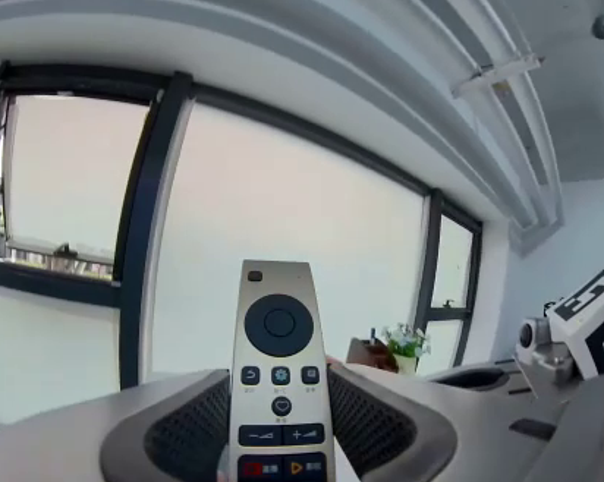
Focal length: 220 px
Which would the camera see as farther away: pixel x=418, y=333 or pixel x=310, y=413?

pixel x=418, y=333

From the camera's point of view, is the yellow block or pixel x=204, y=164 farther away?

Yellow block not found

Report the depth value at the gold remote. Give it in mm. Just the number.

93

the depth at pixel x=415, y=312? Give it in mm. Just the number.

1417

